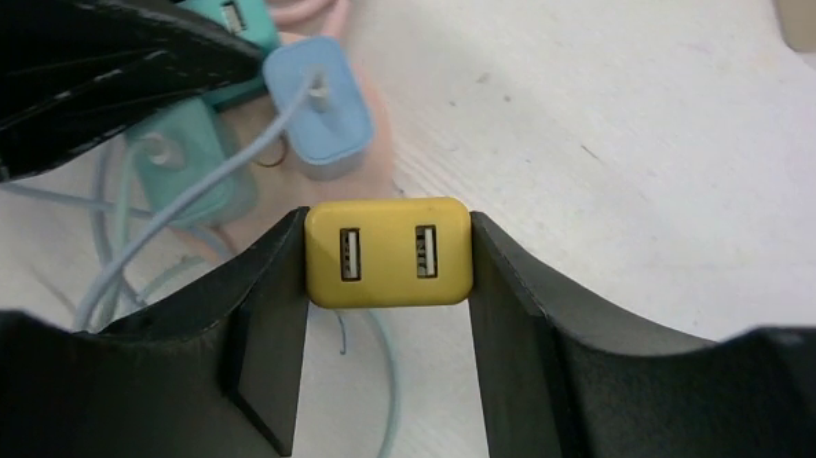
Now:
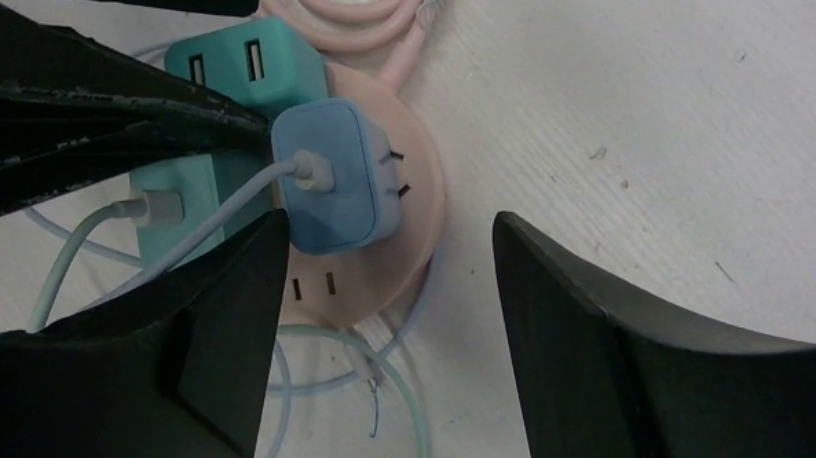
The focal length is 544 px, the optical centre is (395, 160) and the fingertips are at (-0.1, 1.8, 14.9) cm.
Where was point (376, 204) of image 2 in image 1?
[367, 115]
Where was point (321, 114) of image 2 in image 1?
[311, 48]
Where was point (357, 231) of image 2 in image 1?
[354, 139]
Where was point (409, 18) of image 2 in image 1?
out of view
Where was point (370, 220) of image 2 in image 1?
[364, 129]
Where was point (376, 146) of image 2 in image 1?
[355, 75]
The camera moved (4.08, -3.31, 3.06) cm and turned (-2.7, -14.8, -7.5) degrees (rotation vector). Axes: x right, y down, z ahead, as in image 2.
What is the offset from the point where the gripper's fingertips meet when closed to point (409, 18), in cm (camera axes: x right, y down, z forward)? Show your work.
Same point in image 1: out of view, so can't triangulate
Depth: about 21.1 cm
Right of the camera = (x - centre x) * depth / focal length = (409 - 395) * 21.1 / 544 = 0.5 cm
Down from the camera = (y - centre y) * depth / focal length = (18 - 160) * 21.1 / 544 = -5.5 cm
From the fingertips = (right, down, depth) - fingertips = (0.5, -5.5, 21.1) - (-0.1, 1.8, 14.9) = (0.6, -7.3, 6.2) cm
Between the fingers? no
